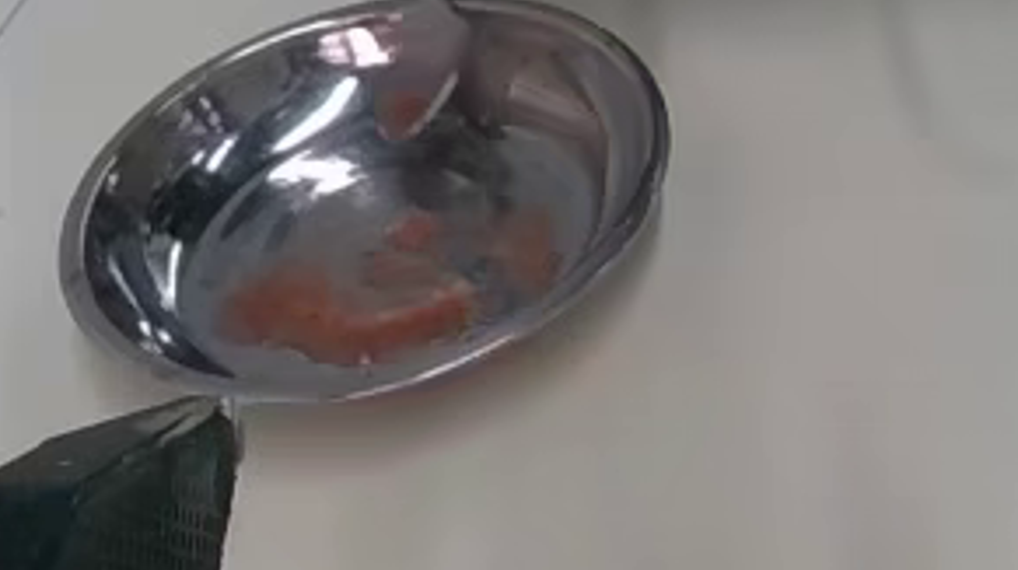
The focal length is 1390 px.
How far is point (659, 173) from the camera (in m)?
0.30
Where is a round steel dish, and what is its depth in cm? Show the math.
Pixel: (260, 246)
Edges: (67, 299), (661, 101)
Apparent size = √((661 − 67)² + (299 − 101)²) = 626 px
True size ≈ 13.9 cm
Depth = focal length × true size ÷ apparent size = 1390 × 13.9 ÷ 626 = 30.9 cm
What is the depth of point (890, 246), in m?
0.30
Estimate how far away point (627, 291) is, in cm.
30.4
